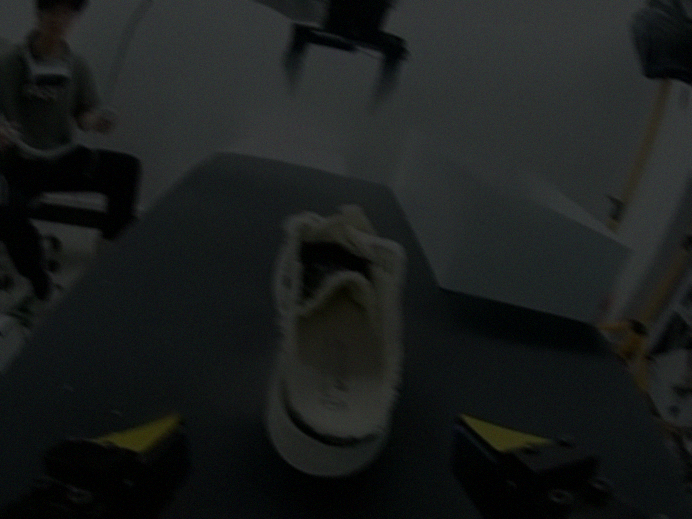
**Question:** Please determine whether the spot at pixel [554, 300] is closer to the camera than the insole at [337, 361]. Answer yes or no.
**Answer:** No

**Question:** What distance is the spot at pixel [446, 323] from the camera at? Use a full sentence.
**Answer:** The spot at pixel [446, 323] lies at roughly 0.371 m from the camera.

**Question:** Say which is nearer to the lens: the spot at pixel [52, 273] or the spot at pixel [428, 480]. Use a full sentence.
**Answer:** Between the spot at pixel [52, 273] and the spot at pixel [428, 480], the one closer to the camera is the spot at pixel [428, 480].

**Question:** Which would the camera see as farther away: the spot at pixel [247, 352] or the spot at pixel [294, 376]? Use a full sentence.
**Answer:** Of the spot at pixel [247, 352] and the spot at pixel [294, 376], the one farther from the camera is the spot at pixel [247, 352].

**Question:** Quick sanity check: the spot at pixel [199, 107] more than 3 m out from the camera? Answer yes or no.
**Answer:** No

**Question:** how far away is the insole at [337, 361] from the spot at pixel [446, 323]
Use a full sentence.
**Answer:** A straight line from the spot at pixel [446, 323] to the insole at [337, 361] would be 0.170 m long.

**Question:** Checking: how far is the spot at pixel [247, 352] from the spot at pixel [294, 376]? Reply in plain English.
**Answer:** Straight-line distance, the spot at pixel [247, 352] to the spot at pixel [294, 376]: 0.074 m.

